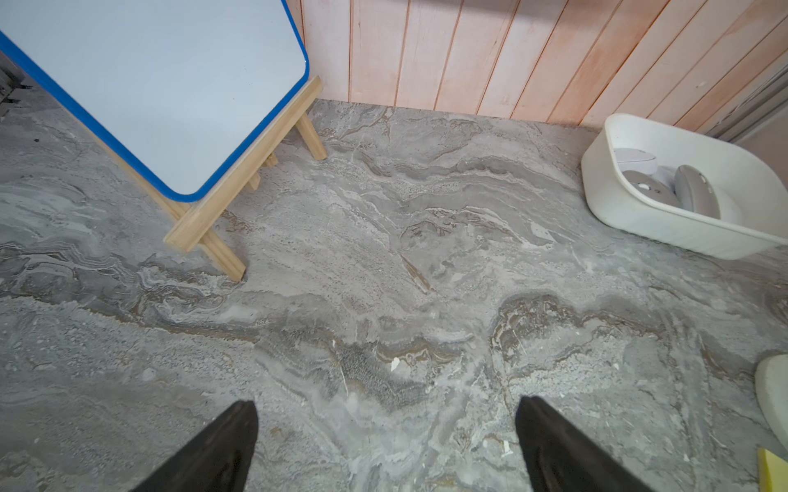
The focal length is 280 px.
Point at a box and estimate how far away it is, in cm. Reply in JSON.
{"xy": [665, 230], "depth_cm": 34.8}
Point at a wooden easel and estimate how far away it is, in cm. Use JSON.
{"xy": [149, 85], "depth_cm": 18.6}
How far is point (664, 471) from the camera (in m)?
0.249
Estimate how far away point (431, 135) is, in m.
0.415
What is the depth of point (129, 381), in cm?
23.2
